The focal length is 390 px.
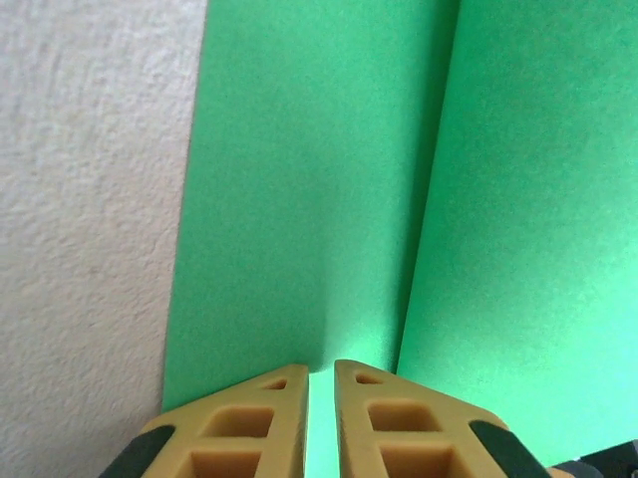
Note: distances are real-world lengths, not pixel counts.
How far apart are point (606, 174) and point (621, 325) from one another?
0.112 feet

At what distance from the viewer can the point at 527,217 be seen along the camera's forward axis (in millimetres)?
83

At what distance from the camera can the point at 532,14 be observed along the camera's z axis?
7.3 centimetres

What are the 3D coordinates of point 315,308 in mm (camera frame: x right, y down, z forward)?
(0, 16, 85)

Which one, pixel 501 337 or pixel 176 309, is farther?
pixel 501 337

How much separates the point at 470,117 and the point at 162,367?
81mm

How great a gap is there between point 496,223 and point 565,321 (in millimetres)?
27

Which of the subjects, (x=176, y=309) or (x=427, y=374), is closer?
(x=176, y=309)

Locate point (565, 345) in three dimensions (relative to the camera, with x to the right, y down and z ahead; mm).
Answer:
(58, 25, 89)

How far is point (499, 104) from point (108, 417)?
0.10m

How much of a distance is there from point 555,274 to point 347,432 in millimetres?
57

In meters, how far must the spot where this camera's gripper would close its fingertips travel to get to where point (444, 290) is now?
0.04

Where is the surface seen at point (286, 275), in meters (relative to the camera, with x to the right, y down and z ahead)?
(-0.005, 0.007, 0.075)

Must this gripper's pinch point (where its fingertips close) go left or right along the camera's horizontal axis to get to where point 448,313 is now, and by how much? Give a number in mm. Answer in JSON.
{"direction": "right", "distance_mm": 34}

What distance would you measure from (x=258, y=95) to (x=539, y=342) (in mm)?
83

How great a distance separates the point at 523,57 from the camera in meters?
0.08

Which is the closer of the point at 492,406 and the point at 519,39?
the point at 519,39

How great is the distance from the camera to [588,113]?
0.239ft

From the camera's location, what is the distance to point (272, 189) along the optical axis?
6.5 cm

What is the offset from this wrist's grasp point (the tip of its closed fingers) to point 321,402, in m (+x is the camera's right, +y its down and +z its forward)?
(0.001, 0.009, 0.008)

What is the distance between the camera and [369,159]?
7.9 cm

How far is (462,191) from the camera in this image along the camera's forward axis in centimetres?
9.1

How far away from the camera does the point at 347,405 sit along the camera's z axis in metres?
0.07

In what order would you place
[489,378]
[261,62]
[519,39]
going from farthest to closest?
1. [489,378]
2. [519,39]
3. [261,62]

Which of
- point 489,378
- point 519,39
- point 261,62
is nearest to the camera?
point 261,62

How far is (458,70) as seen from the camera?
0.09m
